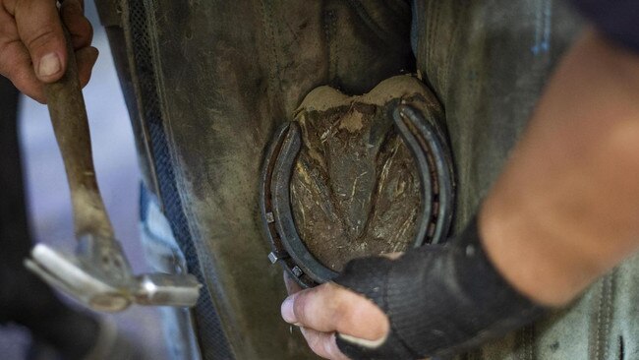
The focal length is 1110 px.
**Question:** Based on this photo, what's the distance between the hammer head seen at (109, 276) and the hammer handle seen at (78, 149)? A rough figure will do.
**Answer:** 15 cm

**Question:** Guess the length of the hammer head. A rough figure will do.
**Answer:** 11 cm

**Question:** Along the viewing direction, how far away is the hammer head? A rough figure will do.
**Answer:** 68 cm

